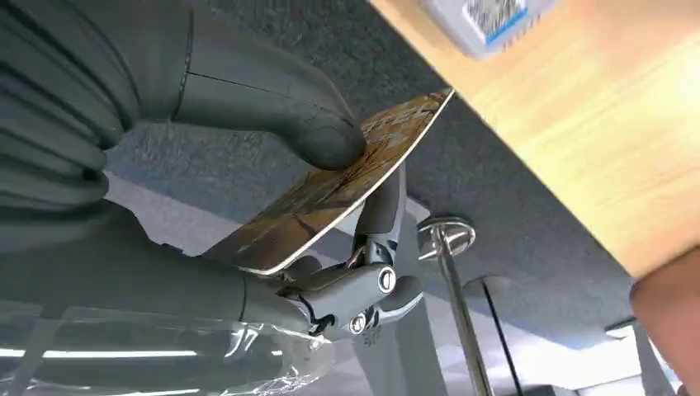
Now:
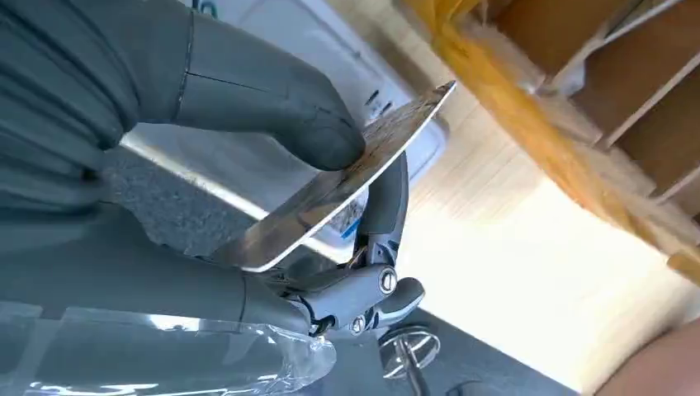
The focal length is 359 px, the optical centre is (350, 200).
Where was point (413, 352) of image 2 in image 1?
[448, 241]
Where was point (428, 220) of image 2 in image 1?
[554, 64]
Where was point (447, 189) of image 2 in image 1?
[588, 26]
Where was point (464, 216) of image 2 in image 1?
[593, 64]
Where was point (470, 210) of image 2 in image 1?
[602, 57]
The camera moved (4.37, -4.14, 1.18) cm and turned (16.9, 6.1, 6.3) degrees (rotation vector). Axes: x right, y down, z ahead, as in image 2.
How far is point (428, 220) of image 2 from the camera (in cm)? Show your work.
Same point in image 1: (554, 64)
Lens distortion: small
Without the rotation = (554, 64) rotated by (-16.9, -6.1, -6.3) degrees = (486, 163)
Disparity in x = 486 − 428 = 58 px
Pixels from centre = 486 − 350 = 136 px
Depth = (focal length × move right − pixels from centre × move ahead) / disparity = (359 × 4.37 − 136 × 1.18) / 58 = (1568.83 − 160.48) / 58 = 1408.35 / 58 = 24.3 cm
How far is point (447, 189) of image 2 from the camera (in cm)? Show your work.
Same point in image 1: (588, 26)
Lens distortion: small
Without the rotation = (588, 26) rotated by (-16.9, -6.1, -6.3) degrees = (506, 130)
Disparity in x = 506 − 447 = 59 px
Pixels from centre = 506 − 350 = 156 px
Depth = (focal length × move right − pixels from centre × move ahead) / disparity = (359 × 4.37 − 156 × 1.18) / 59 = (1568.83 − 184.08) / 59 = 1384.75 / 59 = 23.5 cm
